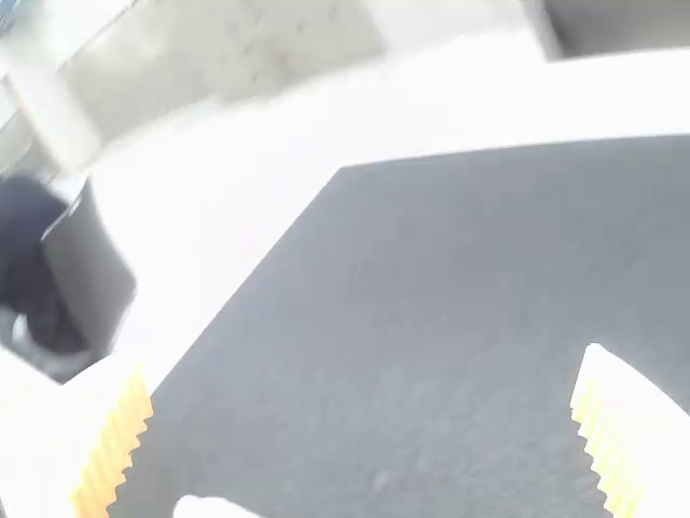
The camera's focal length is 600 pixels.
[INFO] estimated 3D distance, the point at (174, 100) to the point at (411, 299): 4.542 meters
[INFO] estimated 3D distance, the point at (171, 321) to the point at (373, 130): 0.497 meters
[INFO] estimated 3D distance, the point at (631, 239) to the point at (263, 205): 0.690 meters
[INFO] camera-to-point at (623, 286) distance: 0.490 meters
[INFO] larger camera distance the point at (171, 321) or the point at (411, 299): the point at (171, 321)
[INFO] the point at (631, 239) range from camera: 0.526 meters
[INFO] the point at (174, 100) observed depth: 4.641 meters
